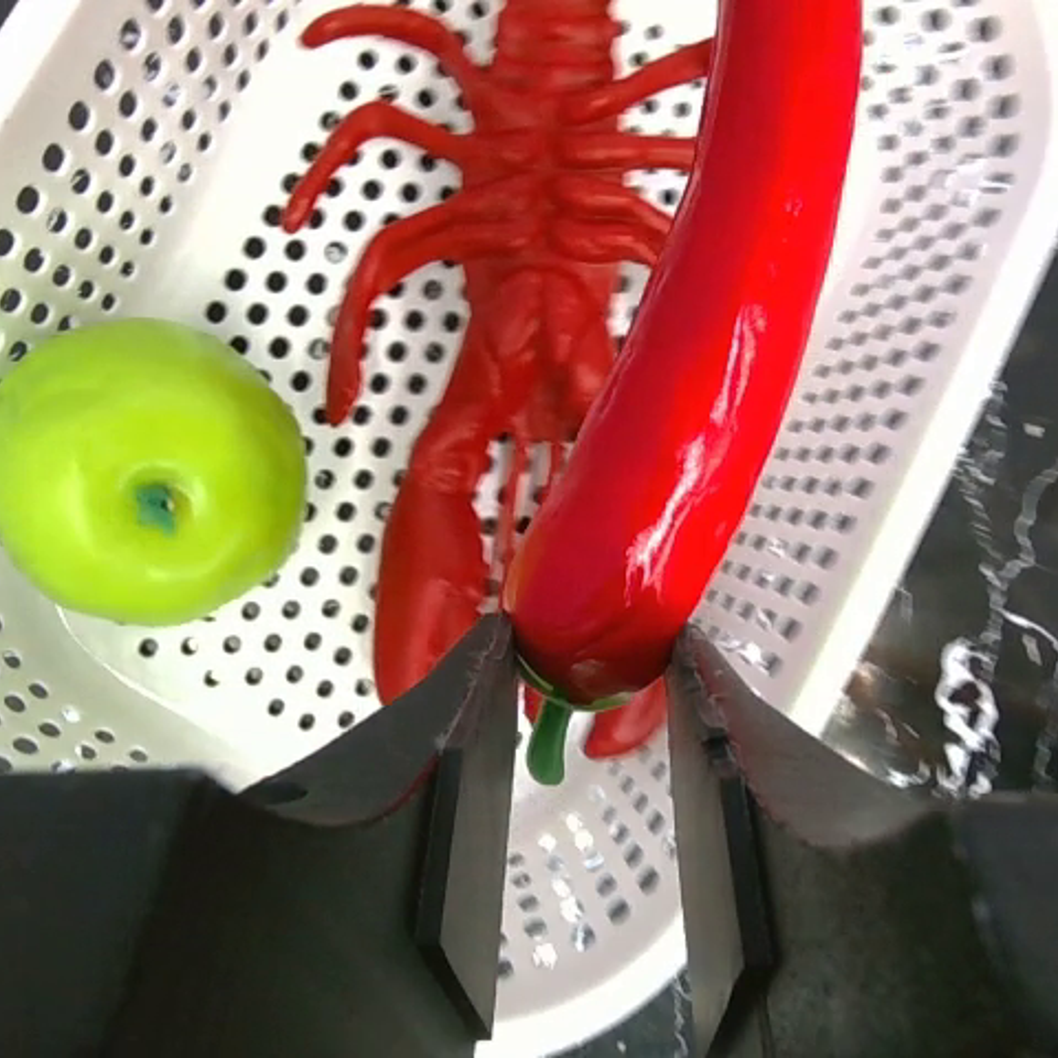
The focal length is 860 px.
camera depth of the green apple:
194 mm.
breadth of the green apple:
74 mm.
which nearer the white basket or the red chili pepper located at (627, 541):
The red chili pepper.
